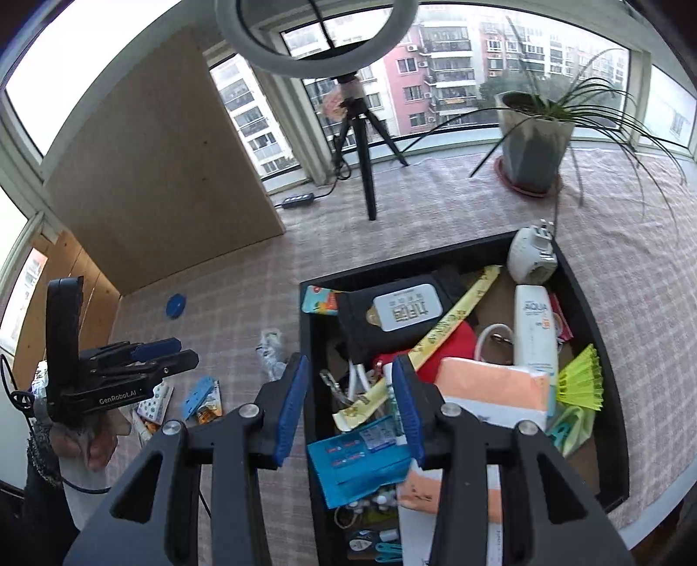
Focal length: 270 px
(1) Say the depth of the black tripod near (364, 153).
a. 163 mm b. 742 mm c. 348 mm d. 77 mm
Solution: c
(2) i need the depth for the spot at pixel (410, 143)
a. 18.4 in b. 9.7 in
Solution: a
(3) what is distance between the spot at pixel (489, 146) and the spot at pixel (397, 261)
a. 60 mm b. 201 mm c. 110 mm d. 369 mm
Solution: d
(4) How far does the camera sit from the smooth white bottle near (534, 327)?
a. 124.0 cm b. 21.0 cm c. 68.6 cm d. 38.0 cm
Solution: b
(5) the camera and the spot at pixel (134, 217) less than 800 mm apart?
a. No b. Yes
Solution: b
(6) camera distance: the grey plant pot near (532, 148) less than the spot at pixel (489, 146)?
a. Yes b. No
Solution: a
